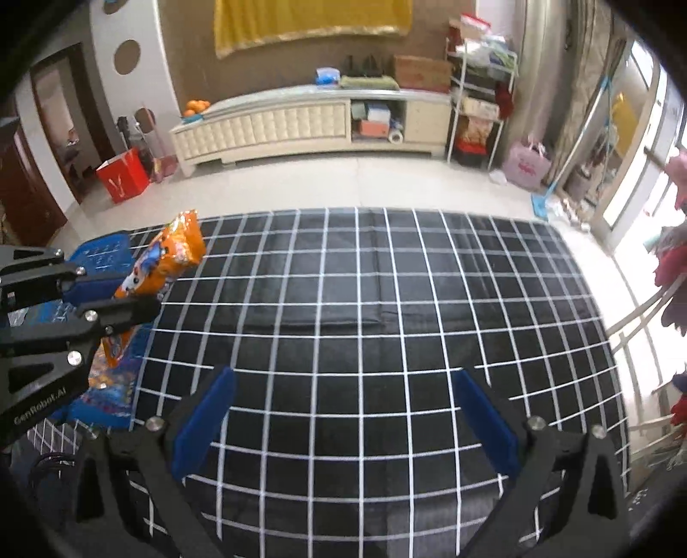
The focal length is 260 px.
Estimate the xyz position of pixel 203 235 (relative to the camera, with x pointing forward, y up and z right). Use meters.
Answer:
(0.428, 0.104, -0.260)

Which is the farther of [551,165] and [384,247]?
[551,165]

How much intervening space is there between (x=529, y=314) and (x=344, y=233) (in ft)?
1.030

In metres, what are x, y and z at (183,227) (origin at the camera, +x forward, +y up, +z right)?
(0.114, 0.033, -0.083)

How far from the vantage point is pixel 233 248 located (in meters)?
0.404

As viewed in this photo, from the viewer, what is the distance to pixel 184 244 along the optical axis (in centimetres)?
11.1

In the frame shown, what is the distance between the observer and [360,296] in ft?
1.125

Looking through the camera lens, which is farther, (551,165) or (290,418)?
(551,165)

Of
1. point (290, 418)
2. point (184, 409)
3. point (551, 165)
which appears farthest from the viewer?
point (551, 165)

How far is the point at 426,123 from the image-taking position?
4.112 ft

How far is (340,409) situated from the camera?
10.25 inches

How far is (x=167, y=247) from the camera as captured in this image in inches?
4.28

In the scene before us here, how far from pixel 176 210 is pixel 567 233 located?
87.42 inches

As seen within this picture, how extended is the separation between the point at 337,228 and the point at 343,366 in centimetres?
22.7

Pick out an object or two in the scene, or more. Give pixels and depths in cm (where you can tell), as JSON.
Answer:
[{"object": "wire rack", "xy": [458, 99]}, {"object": "long cream cabinet", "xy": [300, 125], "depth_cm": 127.4}, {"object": "grid cloth", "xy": [365, 300], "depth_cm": 33.9}, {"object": "red bag", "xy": [122, 173]}]

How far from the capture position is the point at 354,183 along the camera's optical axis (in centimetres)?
125.6

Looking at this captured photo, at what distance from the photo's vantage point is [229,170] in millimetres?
1433

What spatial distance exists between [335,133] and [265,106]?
1.440 feet
